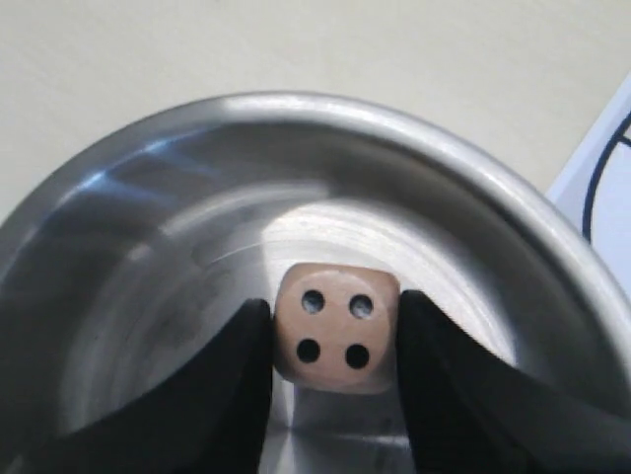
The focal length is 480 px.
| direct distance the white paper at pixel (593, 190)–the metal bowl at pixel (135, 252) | 15 centimeters |
